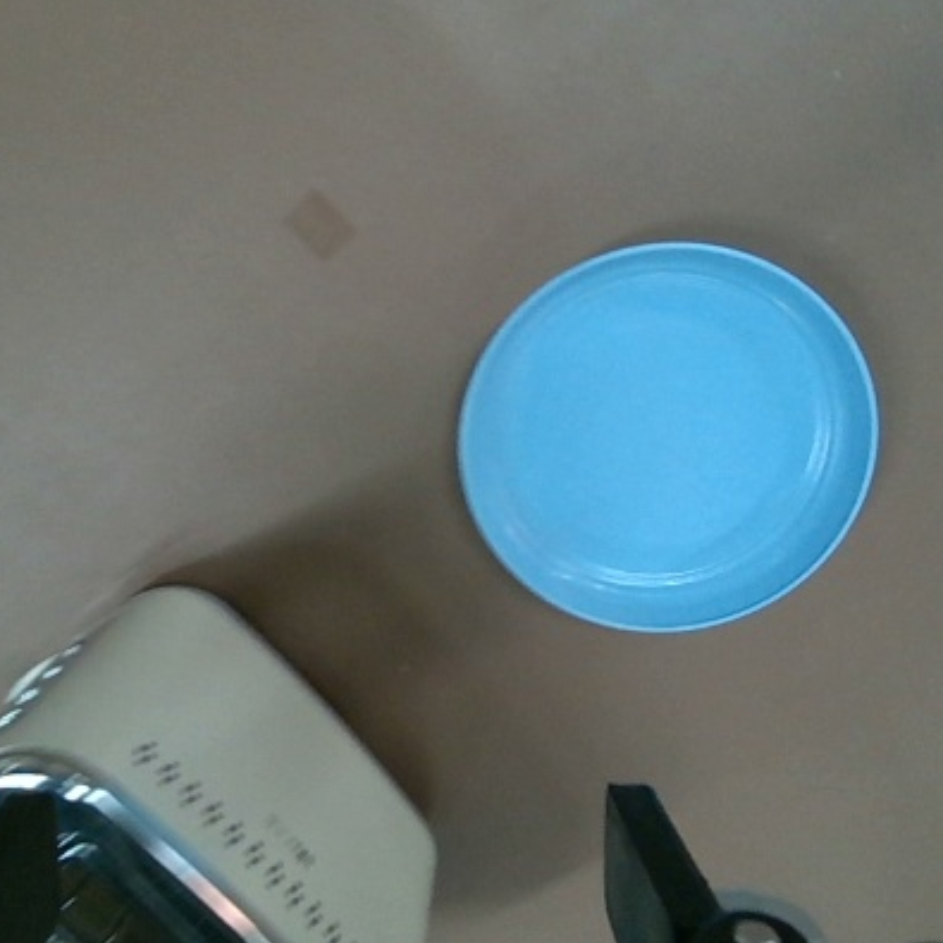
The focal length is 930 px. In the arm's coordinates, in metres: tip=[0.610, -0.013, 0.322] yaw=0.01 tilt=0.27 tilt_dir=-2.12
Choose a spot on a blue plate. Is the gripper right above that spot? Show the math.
Blue plate: at (667, 435)
Where the gripper would land: (465, 387)
Gap right in the image ~ 0.101 m
Gap up in the image ~ -0.026 m
Image right, in the arm's axes = (cos(yaw), sin(yaw)) = (cos(0.01), sin(0.01)) = (1.000, 0.010)
Image up, in the arm's axes = (-sin(yaw), cos(yaw)) = (-0.010, 1.000)
Move = gap right * image right + gap up * image up = 0.101 * (1.000, 0.010) + (-0.026) * (-0.010, 1.000) = (0.101, -0.025) m
Target = tip + move = (0.610, -0.013) + (0.101, -0.025) = (0.711, -0.038) m
Distance to move = sqrt(0.101**2 + (-0.025)**2) = 0.104 m
Lined up (within 0.02 m)? 0.104 >= 0.02, so no
